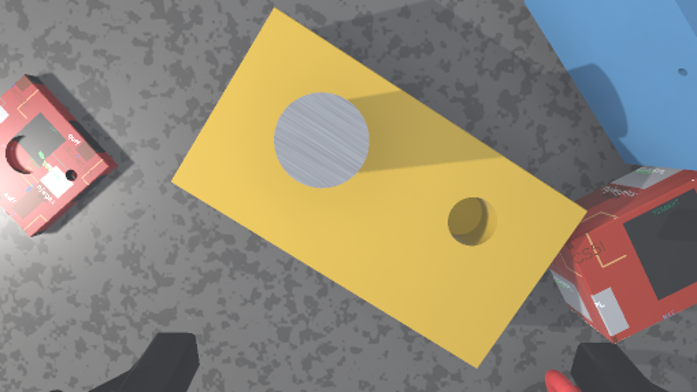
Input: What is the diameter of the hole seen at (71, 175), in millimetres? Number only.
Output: 7
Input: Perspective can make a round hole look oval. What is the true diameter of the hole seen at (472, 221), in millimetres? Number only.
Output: 26
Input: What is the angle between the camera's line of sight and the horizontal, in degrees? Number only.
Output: 81
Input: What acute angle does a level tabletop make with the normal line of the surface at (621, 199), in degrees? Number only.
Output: 0
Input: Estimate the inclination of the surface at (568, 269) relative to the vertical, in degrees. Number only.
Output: 0
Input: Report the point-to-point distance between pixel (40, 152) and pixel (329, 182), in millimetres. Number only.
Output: 210
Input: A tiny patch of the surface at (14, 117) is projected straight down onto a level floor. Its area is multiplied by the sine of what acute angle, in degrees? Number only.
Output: 90
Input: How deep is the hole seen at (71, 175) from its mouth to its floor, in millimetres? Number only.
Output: 5
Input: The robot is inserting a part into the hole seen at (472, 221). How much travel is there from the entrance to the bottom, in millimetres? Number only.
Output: 22
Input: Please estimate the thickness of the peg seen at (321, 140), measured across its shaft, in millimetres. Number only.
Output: 37
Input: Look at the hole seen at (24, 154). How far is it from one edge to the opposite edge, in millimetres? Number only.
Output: 24
